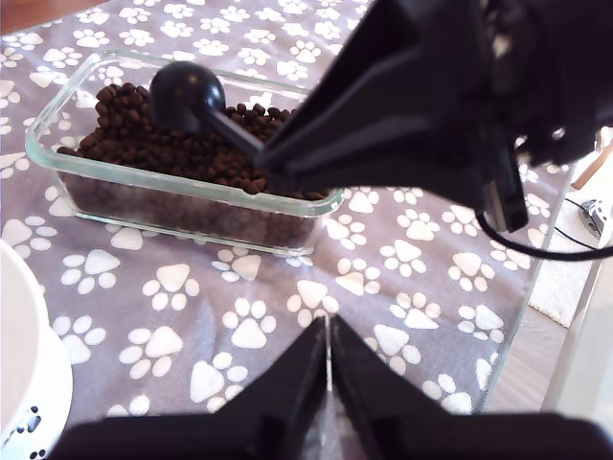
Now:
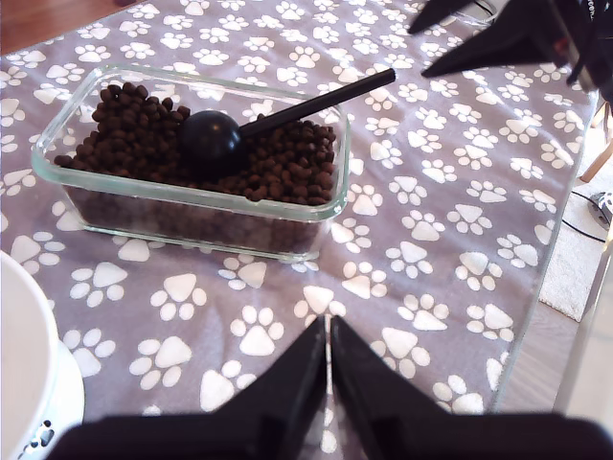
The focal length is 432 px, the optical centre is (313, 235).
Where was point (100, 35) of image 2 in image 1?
[99, 21]
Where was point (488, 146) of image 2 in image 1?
hidden
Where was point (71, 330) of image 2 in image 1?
[61, 316]
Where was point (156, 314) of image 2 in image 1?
[148, 304]
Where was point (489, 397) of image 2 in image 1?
[478, 396]
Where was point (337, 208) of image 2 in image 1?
[334, 204]
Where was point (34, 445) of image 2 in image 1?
[21, 430]
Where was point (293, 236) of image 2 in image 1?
[289, 230]
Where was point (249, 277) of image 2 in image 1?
[243, 269]
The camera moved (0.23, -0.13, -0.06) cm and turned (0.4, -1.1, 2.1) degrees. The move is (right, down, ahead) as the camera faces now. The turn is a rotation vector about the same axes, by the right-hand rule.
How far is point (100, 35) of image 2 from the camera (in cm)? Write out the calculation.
In image 1: (99, 21)
Lens distortion: small
Corrected for the turn = (99, 21) rotated by (-0.4, 1.1, -2.1) degrees = (102, 34)
Parallax in x = 102 − 100 = 2 px, too small to triangulate
Depth ≈ 44.5 cm
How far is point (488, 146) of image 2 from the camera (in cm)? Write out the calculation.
In image 1: hidden, so can't triangulate
Depth ≈ 41.2 cm
